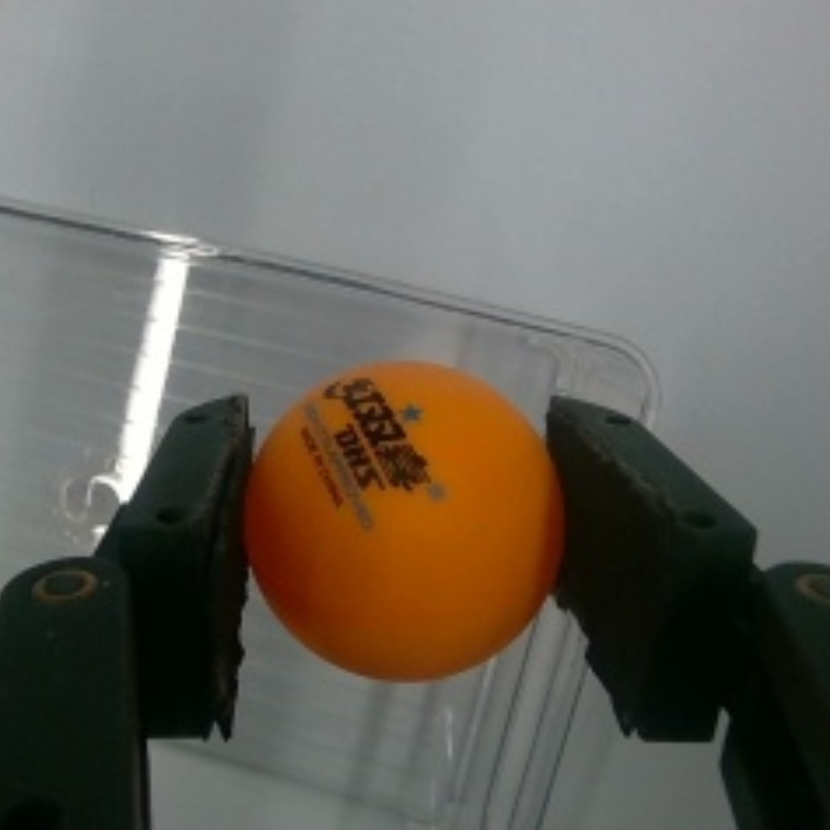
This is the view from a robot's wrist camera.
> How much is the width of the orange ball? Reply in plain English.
About 1.3 inches.
